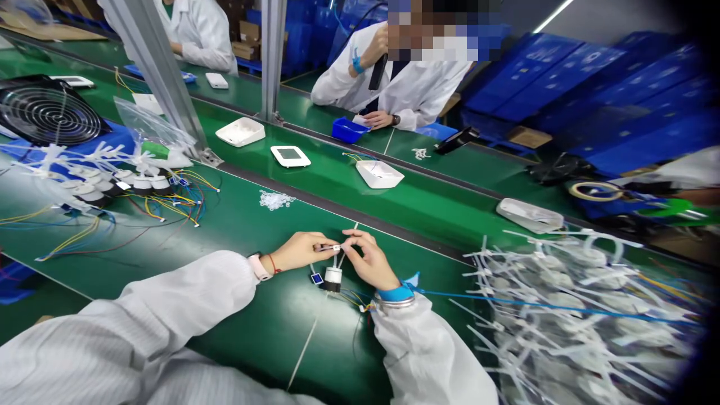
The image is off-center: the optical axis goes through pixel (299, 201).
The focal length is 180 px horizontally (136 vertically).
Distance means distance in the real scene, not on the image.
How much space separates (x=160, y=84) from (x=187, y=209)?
0.915ft

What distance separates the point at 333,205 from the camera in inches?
16.90

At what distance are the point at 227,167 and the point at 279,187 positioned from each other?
0.16 meters

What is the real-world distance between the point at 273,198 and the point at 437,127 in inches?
67.90

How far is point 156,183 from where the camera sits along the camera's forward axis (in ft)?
1.15

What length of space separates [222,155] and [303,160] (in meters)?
0.24

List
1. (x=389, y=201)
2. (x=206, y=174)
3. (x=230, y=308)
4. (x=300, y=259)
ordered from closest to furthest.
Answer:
(x=230, y=308)
(x=300, y=259)
(x=206, y=174)
(x=389, y=201)

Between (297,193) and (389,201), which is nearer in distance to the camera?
(297,193)

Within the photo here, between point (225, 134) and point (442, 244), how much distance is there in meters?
0.70

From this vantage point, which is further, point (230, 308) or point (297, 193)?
point (297, 193)

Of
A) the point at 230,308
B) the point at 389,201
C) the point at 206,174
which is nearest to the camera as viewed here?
the point at 230,308

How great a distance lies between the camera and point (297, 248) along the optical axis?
28.2cm

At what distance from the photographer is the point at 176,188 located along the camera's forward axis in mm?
386

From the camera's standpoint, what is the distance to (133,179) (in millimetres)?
340

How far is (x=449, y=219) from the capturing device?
0.47m

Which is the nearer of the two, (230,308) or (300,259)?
(230,308)

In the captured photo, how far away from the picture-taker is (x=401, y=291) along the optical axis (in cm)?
26.5

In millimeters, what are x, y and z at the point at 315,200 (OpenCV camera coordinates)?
(40, -4, 426)

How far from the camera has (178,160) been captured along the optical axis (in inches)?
16.13

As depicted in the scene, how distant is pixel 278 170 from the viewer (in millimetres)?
479

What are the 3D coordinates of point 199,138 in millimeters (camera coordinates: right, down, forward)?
(-221, -190, 393)

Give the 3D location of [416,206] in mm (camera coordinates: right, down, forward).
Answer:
(329, 16, 488)

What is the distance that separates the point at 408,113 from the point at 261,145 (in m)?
0.66
